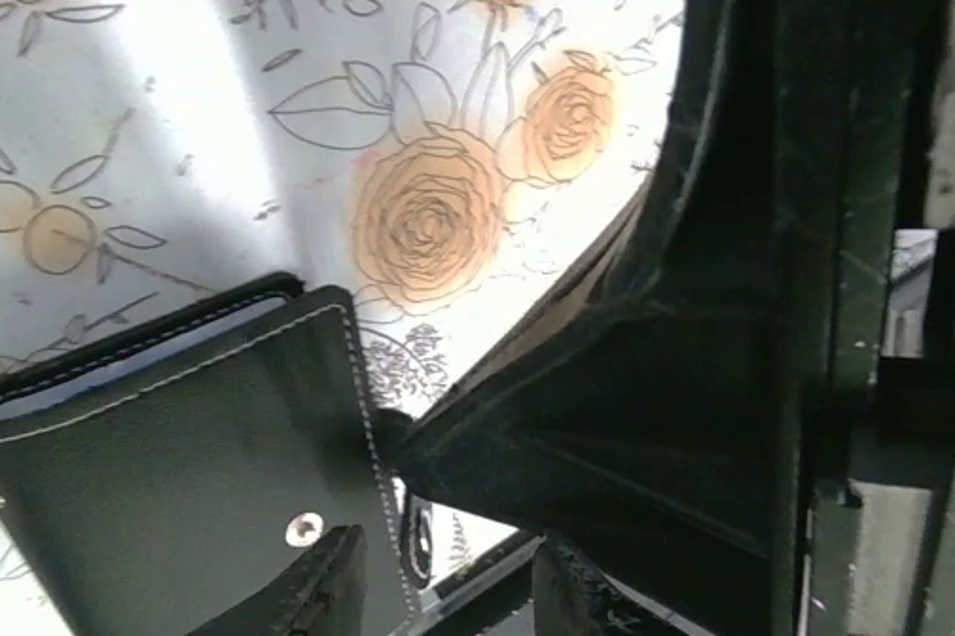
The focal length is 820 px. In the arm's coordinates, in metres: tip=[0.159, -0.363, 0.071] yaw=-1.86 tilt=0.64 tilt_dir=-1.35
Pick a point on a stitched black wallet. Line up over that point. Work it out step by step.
Stitched black wallet: pixel (171, 451)
Going straight down, the gripper lands at: (336, 433)
Error right in the image ~ -0.036 m
Error up in the image ~ 0.009 m, ignoring height (the point only appears below the landing spot because of the viewpoint)
Image right, in the arm's axes = (cos(yaw), sin(yaw)) = (cos(-1.86), sin(-1.86)) = (-0.285, -0.958)
Image up, in the arm's axes = (-sin(yaw), cos(yaw)) = (0.958, -0.285)
Move = error right * image right + error up * image up = -0.036 * (-0.285, -0.958) + 0.009 * (0.958, -0.285) = (0.019, 0.032) m
Target = tip + move = (0.159, -0.363) + (0.019, 0.032) = (0.178, -0.331) m
Distance to move = sqrt(0.019**2 + 0.032**2) = 0.037 m
Lined up before the move (within 0.02 m)? 0.037 >= 0.02, so no
